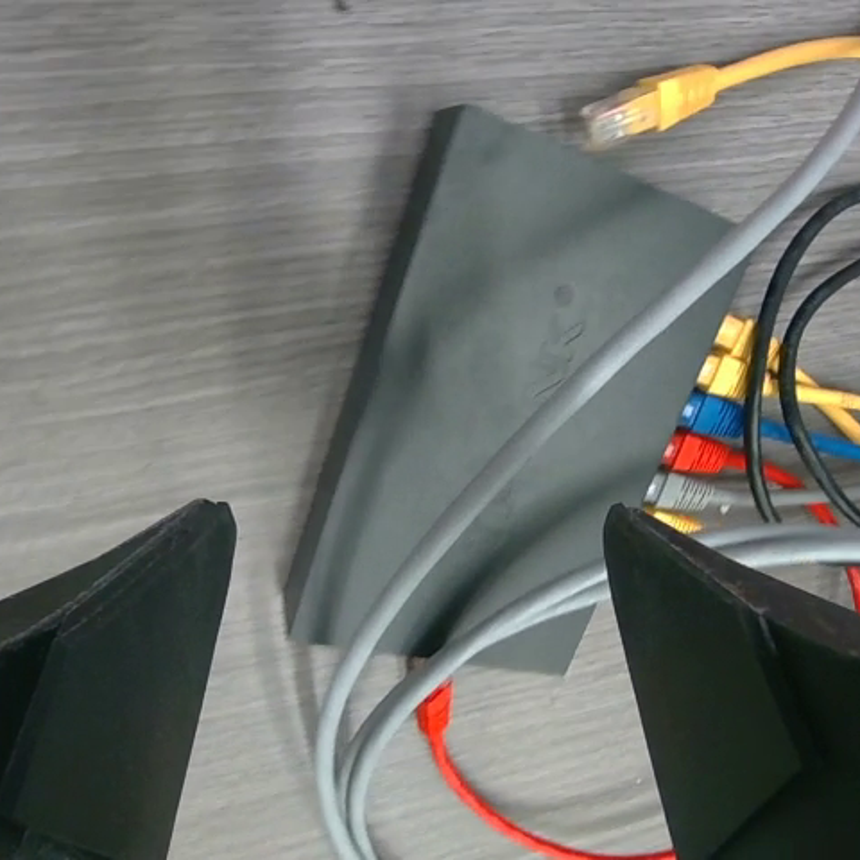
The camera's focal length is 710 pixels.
### What's the fingertip-to-target distance if the target is the red plug at (696, 455)?
A: 12.9 centimeters
B: 49.6 centimeters
C: 25.3 centimeters
A

### does the gripper need to shift right to line up with the yellow plug at (653, 106)
A: Yes
B: No
A

### How much reach is still needed along the approach axis to get level with the yellow plug at (653, 106)?
A: 10.9 centimeters
B: 19.1 centimeters
A

